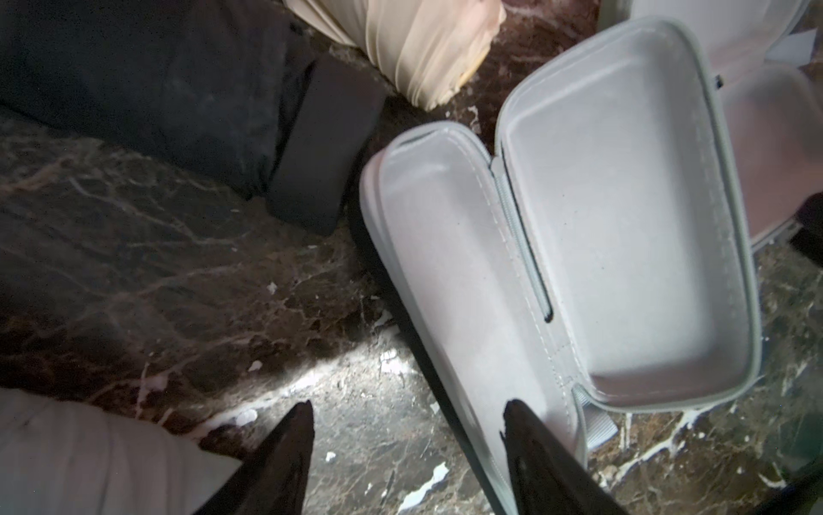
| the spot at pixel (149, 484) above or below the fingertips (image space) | below |
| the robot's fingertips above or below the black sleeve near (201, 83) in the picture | below |
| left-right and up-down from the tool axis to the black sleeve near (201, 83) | left 5.3 cm, up 9.0 cm |
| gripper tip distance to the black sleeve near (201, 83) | 10.7 cm |
